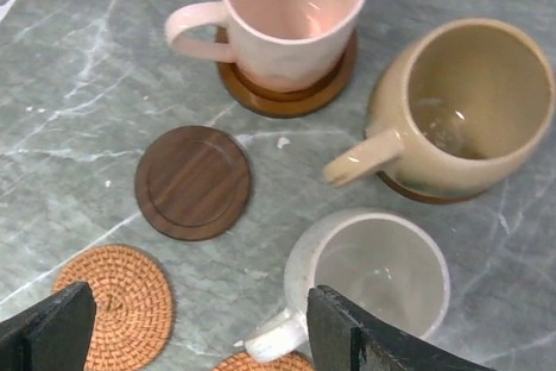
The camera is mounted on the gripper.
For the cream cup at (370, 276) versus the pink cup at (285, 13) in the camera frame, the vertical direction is down.
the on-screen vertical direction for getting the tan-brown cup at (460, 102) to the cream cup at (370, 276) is down
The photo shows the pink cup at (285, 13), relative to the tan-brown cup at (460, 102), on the left.
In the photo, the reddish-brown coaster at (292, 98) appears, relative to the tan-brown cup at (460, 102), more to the left.
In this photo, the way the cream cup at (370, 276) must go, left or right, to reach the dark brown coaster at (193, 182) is left.
